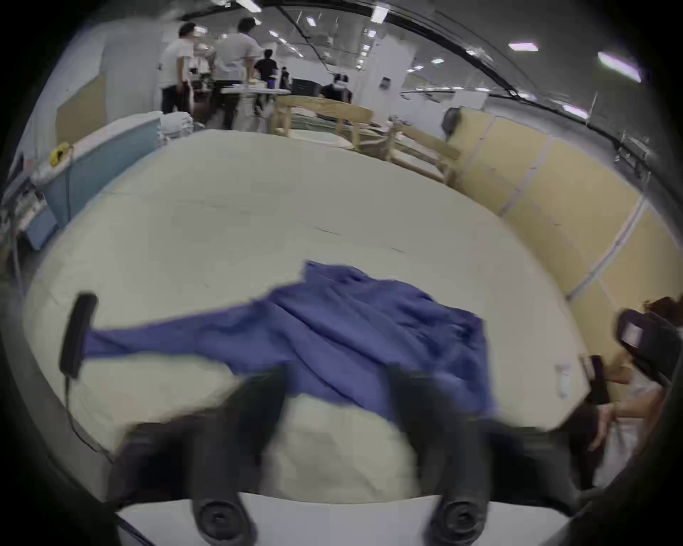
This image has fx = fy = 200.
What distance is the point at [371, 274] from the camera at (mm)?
344 mm
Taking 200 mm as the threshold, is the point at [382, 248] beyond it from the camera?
yes
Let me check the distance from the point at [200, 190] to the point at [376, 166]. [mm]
663 mm
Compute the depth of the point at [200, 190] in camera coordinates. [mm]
367 mm
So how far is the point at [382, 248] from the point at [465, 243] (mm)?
330 mm
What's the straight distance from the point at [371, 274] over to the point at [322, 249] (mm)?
97 mm
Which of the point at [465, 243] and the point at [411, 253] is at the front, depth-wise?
the point at [411, 253]
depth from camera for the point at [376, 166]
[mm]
758 mm
